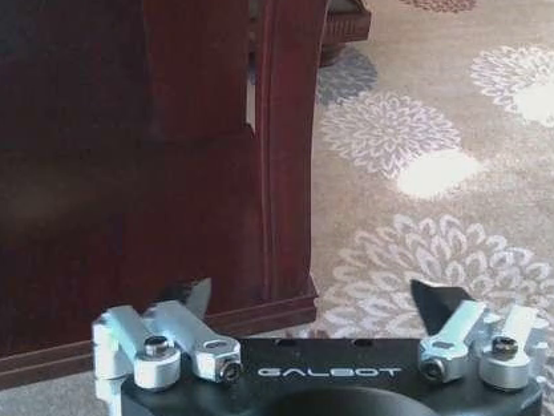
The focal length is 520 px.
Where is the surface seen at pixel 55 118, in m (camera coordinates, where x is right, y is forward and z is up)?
(-0.393, 0.916, 0.158)

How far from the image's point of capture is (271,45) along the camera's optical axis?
0.537 meters

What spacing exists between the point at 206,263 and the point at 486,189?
616 millimetres

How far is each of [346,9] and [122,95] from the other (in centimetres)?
63.6

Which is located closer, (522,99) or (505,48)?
(522,99)

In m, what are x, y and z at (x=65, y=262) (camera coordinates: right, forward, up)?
(-0.320, 0.798, -0.082)

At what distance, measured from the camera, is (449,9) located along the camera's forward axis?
1709mm

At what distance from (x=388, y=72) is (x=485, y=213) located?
0.541 metres

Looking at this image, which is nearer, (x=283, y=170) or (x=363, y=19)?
(x=283, y=170)

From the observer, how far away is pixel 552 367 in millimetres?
761

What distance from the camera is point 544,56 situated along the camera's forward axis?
1.509m

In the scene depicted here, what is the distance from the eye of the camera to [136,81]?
0.914 meters

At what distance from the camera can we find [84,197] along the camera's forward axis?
0.889m

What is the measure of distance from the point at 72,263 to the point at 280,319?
326 mm

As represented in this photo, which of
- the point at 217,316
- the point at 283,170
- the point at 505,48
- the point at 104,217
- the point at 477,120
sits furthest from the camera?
the point at 505,48

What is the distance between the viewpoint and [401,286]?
874mm

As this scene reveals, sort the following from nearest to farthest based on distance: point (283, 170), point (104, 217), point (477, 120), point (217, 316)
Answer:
1. point (283, 170)
2. point (217, 316)
3. point (104, 217)
4. point (477, 120)

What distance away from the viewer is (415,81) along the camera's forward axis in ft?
4.476

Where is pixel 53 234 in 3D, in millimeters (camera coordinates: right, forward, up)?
(-353, 832, -41)

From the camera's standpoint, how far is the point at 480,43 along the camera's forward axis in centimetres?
155.0

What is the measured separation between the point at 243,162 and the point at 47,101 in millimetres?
360

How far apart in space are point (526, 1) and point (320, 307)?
1556 millimetres

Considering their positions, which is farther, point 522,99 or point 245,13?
point 522,99
